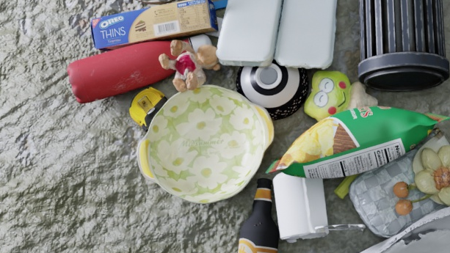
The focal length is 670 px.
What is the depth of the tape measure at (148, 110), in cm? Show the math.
Opposite edges: (158, 90), (136, 123)
True size across the view ≈ 6.6 cm
Apparent size = √((158 − 136)² + (123 − 90)²) = 40 px
Depth = focal length × true size ÷ apparent size = 670 × 6.6 ÷ 40 = 110.5 cm
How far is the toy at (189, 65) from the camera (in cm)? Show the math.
Opposite edges: (160, 64), (219, 64)
True size across the view ≈ 9.5 cm
Apparent size = 219 − 160 = 59 px
Depth = focal length × true size ÷ apparent size = 670 × 9.5 ÷ 59 = 107.9 cm
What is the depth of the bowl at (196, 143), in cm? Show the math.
Opposite edges: (236, 91), (173, 195)
True size across the view ≈ 19.4 cm
Apparent size = √((236 − 173)² + (195 − 91)²) = 122 px
Depth = focal length × true size ÷ apparent size = 670 × 19.4 ÷ 122 = 106.5 cm
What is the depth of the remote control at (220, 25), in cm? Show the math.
Opposite edges: (204, 34), (276, 24)
True size across the view ≈ 12.5 cm
Apparent size = √((276 − 204)² + (34 − 24)²) = 73 px
Depth = focal length × true size ÷ apparent size = 670 × 12.5 ÷ 73 = 114.7 cm
